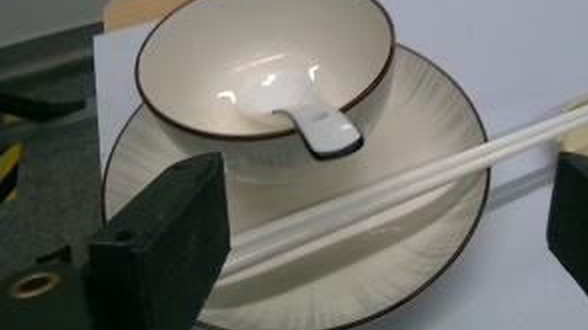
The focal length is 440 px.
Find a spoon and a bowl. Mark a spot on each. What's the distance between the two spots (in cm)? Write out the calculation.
Spoon: pixel (281, 97), depth ~ 23.1 cm
Bowl: pixel (275, 27), depth ~ 23.4 cm
Gap in the image plane ~ 3.8 cm
Depth gap = 23.4 - 23.1 = 0.3 cm
Total distance = sqrt(gap in the image plane**2 + depth gap**2) = sqrt(3.8**2 + 0.3**2) = 3.8 cm
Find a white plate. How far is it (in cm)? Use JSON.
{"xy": [345, 279], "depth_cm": 18.9}
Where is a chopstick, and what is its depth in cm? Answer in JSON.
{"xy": [293, 231], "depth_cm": 16.4}
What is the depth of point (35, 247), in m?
0.970
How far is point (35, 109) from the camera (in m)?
1.137
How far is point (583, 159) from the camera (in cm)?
9.0
